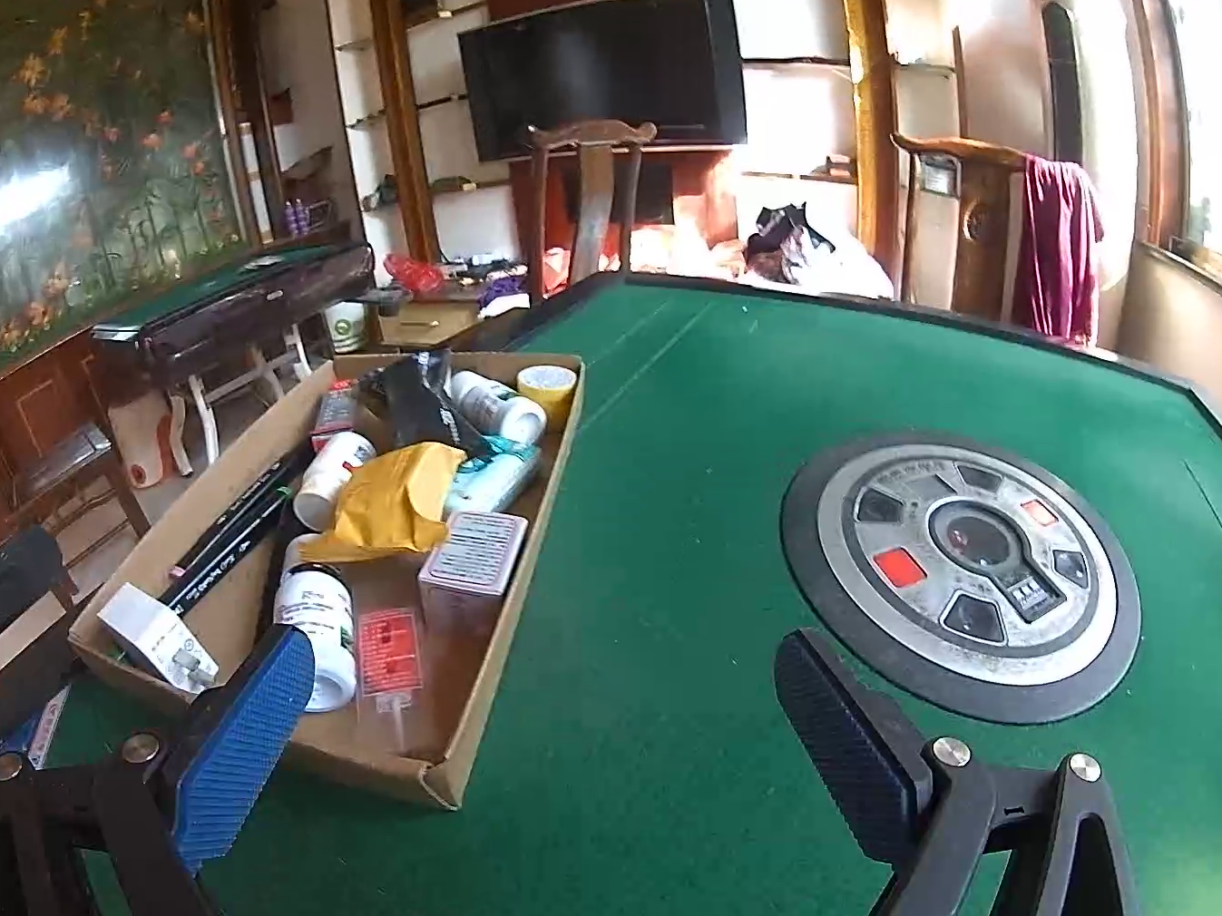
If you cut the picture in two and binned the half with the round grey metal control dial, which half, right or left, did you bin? right
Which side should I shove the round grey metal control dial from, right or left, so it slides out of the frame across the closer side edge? left
